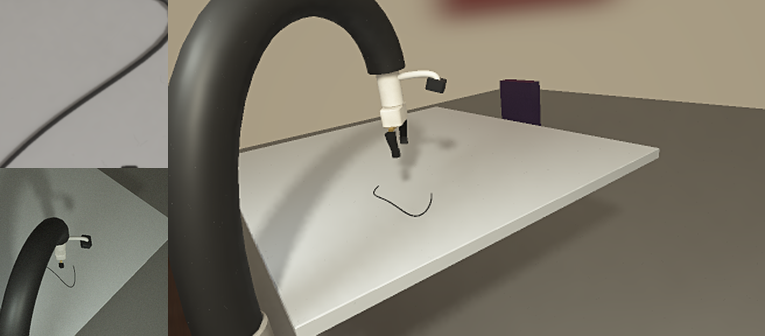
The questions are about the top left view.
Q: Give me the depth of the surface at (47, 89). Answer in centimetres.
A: 26.9 centimetres.
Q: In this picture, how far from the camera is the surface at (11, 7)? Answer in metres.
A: 0.245 metres.
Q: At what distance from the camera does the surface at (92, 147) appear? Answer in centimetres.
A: 29.0 centimetres.
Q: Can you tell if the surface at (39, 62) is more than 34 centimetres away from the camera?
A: No.
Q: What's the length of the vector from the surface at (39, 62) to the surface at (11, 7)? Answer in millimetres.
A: 41 millimetres.
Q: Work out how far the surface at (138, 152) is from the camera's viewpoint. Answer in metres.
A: 0.295 metres.
